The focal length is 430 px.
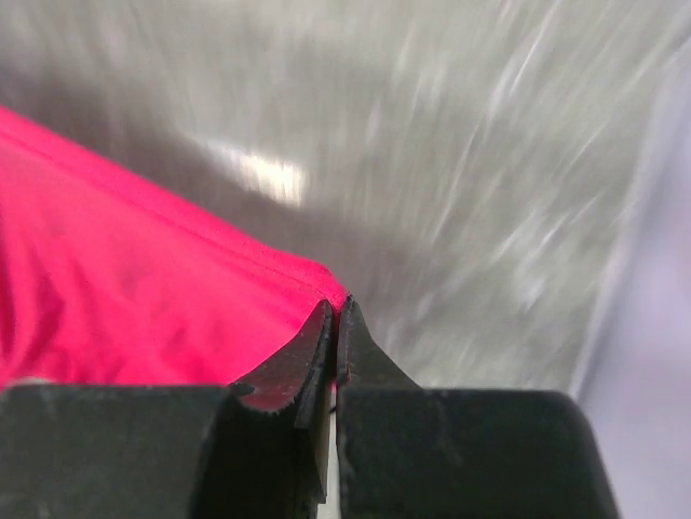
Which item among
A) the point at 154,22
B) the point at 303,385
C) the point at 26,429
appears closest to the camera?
the point at 26,429

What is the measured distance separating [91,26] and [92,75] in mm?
47

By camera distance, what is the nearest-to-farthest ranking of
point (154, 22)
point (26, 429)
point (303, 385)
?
point (26, 429) < point (303, 385) < point (154, 22)

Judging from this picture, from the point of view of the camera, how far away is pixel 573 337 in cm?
39.8

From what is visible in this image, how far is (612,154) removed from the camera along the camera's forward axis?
378 mm

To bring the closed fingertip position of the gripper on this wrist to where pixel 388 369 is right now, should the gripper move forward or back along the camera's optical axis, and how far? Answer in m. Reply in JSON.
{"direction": "back", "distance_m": 0.062}

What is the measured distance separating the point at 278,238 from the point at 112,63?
0.801ft

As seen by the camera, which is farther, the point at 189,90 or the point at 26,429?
the point at 189,90

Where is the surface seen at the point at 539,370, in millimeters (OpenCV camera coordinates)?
(177, 108, 404)

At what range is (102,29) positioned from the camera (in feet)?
1.383

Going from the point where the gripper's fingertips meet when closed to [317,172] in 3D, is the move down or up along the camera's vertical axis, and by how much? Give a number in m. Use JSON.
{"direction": "up", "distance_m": 0.100}

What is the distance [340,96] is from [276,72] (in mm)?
66

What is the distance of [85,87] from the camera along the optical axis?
0.429 metres

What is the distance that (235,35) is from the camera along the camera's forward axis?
407 millimetres

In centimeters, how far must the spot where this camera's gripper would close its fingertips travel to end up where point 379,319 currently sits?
27.3

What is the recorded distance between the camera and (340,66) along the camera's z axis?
0.398m

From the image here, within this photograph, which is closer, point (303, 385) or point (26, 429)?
point (26, 429)

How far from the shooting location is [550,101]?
0.380 metres

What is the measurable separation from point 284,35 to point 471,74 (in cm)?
17.9

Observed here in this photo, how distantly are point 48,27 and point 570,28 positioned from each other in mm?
507

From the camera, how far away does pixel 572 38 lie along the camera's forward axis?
1.222 feet

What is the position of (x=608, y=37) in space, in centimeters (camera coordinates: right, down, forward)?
(22.3, -19.3, 36.9)

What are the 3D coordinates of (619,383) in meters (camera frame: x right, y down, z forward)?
(0.239, 0.113, 0.379)

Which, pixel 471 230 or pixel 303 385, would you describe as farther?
pixel 471 230

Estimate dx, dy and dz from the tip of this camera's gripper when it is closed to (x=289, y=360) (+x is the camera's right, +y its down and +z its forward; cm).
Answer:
(-0.9, 0.4, -5.7)

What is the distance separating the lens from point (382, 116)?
39.8cm

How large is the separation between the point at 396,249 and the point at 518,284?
4.70 inches
